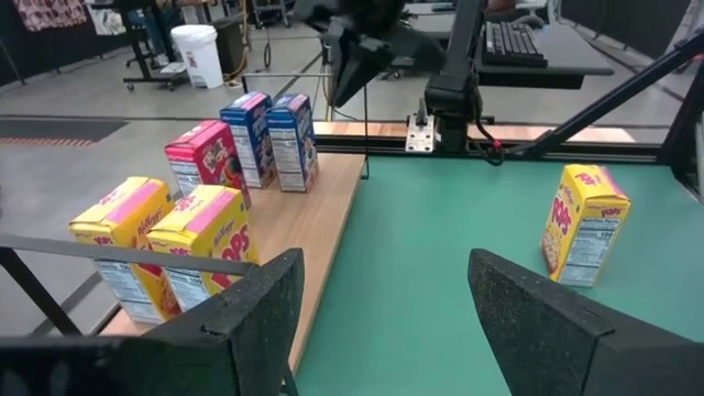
The horizontal direction the blue box at pixel (243,114) must move in the image to reach the yellow cereal box at pixel (590,202) is right.
The side of the image the yellow cereal box at pixel (590,202) must move toward to reach the red box at pixel (201,153) is the left.
The way the blue box at pixel (243,114) must go, vertically in the frame, to land at the yellow cereal box at pixel (590,202) is down.
